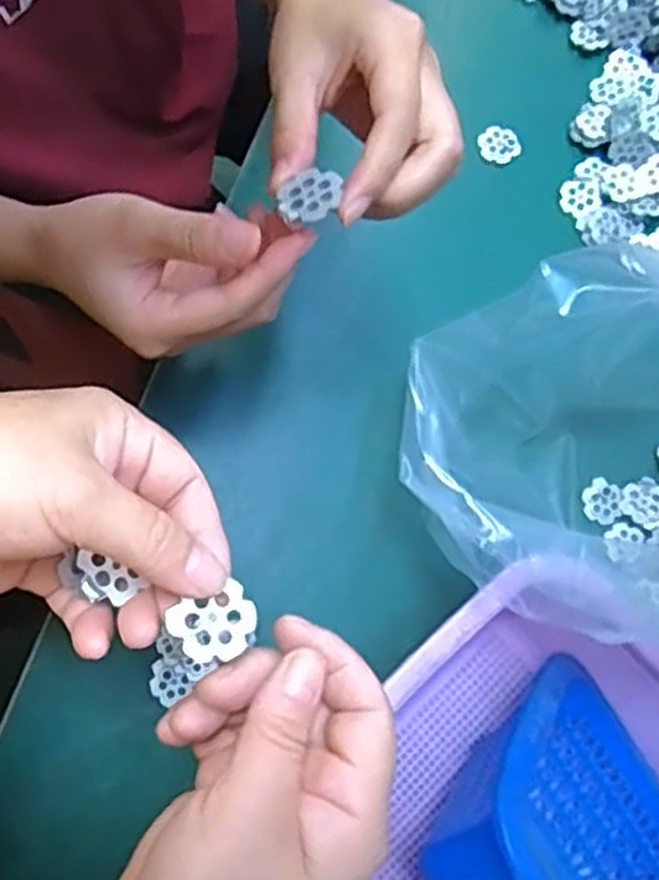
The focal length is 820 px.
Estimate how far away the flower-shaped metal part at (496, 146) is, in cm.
54.1
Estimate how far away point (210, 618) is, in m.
0.252
